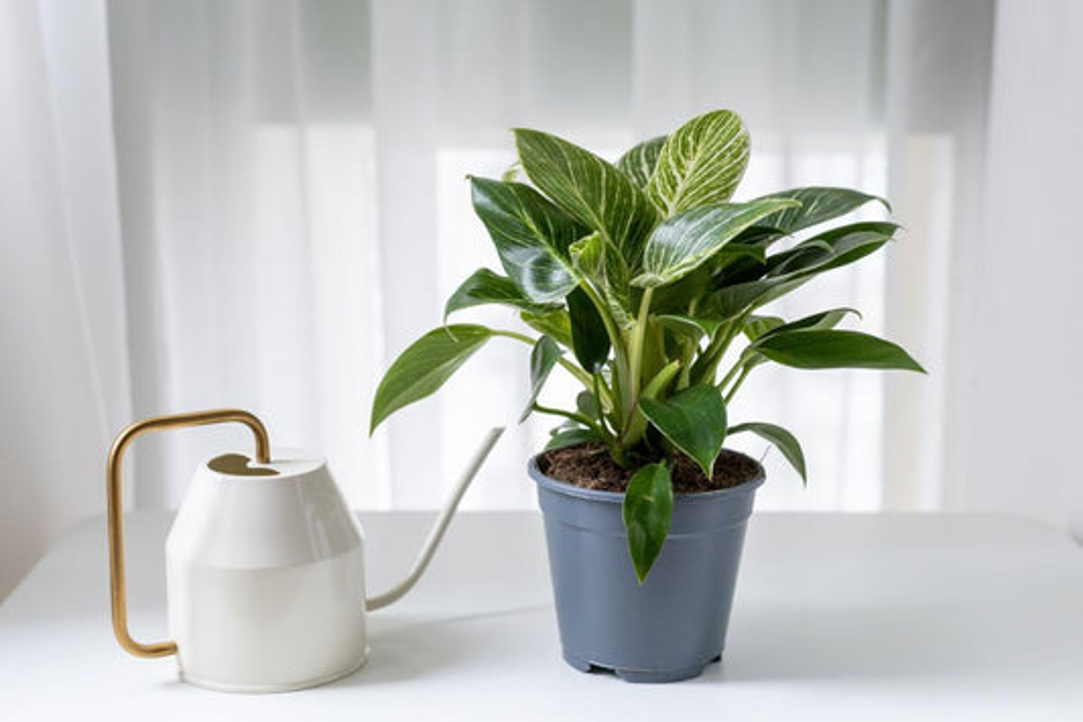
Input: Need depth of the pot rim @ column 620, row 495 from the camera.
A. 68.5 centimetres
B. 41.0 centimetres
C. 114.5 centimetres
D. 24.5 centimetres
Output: C
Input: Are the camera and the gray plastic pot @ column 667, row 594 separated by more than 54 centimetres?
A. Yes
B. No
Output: A
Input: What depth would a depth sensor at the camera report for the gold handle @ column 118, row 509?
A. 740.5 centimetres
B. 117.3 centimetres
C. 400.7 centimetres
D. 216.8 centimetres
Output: B
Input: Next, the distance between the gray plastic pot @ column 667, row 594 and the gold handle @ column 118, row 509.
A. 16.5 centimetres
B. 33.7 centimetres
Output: B
